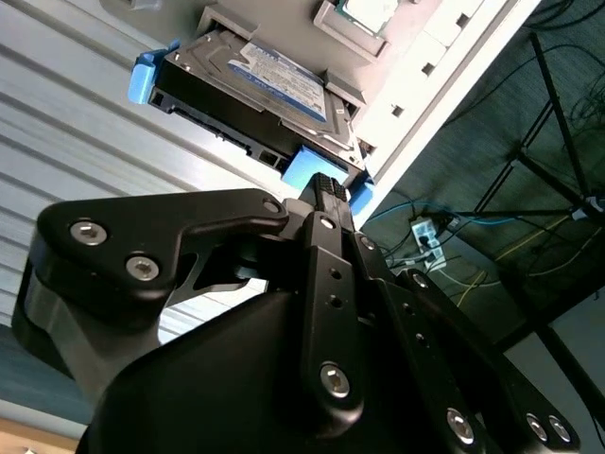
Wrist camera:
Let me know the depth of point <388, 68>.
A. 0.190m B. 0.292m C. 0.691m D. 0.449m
B
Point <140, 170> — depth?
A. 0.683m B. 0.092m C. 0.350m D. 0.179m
C
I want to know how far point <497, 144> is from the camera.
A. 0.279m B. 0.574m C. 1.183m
C
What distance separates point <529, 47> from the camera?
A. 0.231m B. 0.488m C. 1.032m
C
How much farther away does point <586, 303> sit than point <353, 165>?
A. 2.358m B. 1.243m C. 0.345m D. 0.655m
B
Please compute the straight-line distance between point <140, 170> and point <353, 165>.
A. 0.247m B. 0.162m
A
